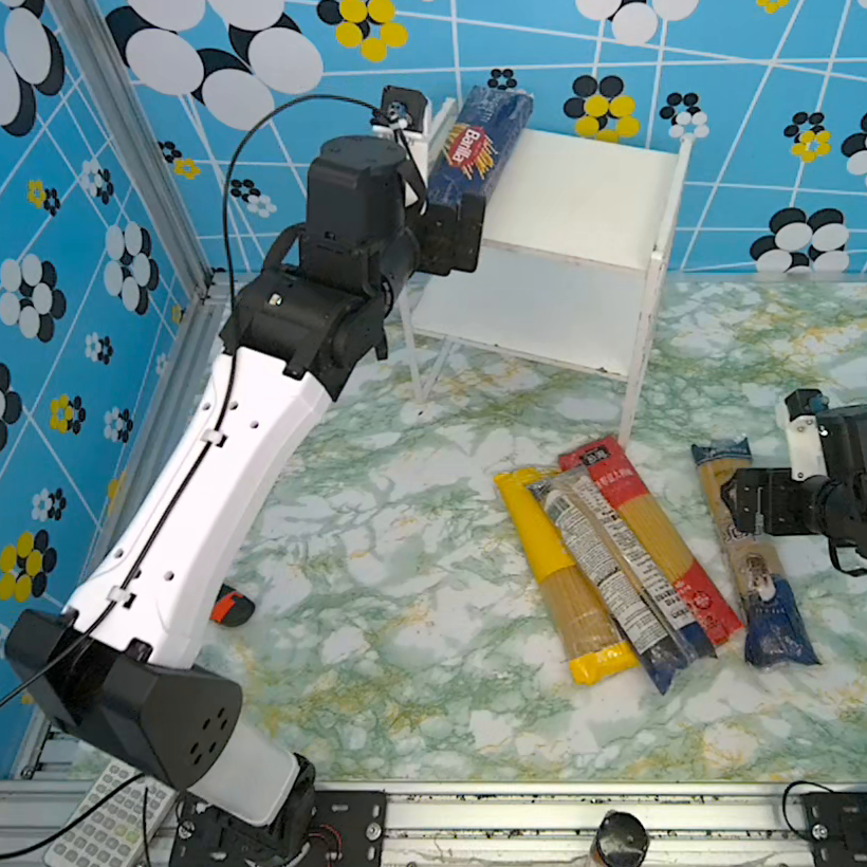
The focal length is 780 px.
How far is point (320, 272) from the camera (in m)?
0.527
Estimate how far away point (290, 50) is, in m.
0.974
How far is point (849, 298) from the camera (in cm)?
119.9
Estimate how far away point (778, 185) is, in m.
1.142
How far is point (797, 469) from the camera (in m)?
0.783
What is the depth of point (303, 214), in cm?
117.9
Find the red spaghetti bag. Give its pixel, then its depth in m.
(601, 461), 0.978 m
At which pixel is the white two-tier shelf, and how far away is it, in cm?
(566, 265), 78.8 cm
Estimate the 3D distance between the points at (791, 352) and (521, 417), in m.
0.407
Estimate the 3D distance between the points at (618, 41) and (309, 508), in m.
0.701
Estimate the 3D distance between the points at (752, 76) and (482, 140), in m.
0.402
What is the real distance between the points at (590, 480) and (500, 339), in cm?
20.5
